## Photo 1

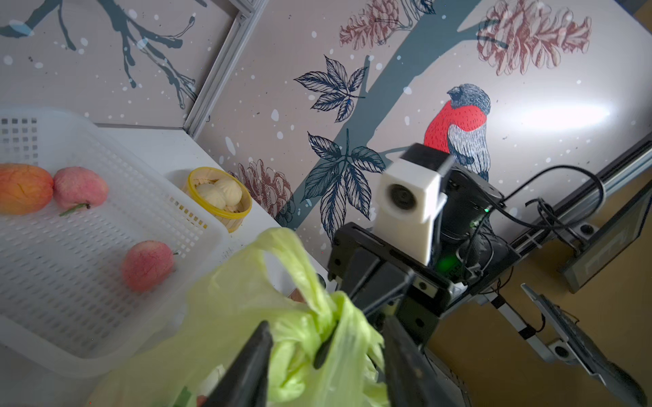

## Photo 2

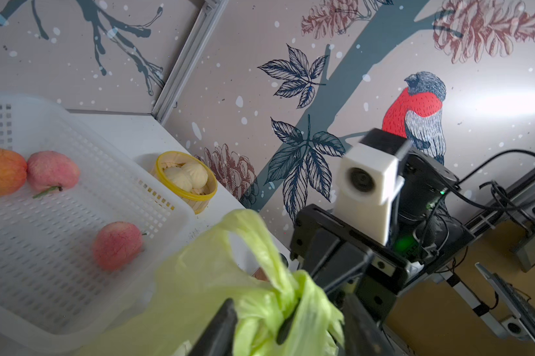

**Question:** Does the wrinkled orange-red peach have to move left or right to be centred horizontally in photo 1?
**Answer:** right

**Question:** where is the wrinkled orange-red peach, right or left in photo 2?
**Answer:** left

